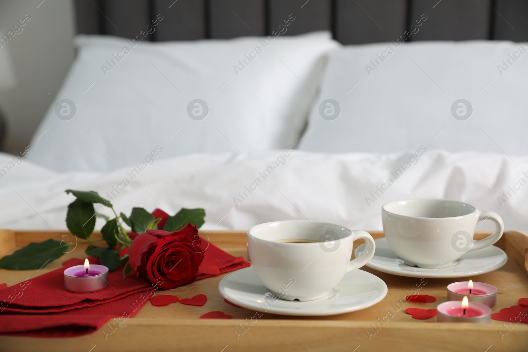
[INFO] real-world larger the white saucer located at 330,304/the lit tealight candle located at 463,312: white saucer
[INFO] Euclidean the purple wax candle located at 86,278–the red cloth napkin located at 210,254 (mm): 147
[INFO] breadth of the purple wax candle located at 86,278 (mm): 40
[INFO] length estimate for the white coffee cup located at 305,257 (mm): 103
